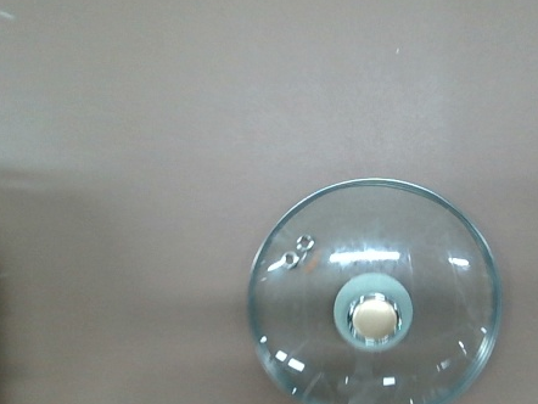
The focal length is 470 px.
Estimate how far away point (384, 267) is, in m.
0.449
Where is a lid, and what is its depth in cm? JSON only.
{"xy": [373, 316], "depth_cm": 40.8}
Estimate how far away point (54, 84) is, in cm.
44.4
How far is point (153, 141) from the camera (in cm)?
44.6
